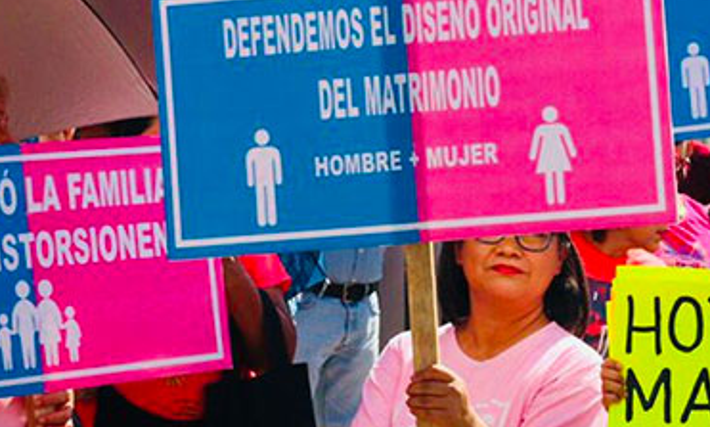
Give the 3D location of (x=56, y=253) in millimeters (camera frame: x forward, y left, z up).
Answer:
(4862, 606, -82)

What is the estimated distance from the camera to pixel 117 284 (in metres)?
4.90

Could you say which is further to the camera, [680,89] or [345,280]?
[345,280]

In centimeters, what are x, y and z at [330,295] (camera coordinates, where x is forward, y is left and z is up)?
(753, 8, -26)

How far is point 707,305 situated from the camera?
4344 mm

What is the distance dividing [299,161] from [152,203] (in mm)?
713

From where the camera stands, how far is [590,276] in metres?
6.19

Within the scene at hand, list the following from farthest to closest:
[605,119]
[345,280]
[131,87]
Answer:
[345,280]
[131,87]
[605,119]

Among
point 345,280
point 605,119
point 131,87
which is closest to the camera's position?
point 605,119

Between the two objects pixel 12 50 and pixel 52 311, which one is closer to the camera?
pixel 52 311

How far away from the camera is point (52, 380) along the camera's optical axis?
4.77m

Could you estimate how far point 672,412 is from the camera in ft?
14.1

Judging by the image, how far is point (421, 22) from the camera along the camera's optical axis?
14.1 ft

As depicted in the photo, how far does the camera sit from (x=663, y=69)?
4.23 meters

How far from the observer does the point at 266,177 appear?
432 cm

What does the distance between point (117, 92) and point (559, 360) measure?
166 centimetres

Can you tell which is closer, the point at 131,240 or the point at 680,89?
the point at 131,240

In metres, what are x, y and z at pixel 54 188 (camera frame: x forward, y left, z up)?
(4.85, 0.61, 0.05)

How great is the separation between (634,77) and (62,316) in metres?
1.32

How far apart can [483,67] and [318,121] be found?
0.31 m

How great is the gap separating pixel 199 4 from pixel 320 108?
29 centimetres

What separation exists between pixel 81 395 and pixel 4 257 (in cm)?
68

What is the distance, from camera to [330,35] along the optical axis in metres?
4.33
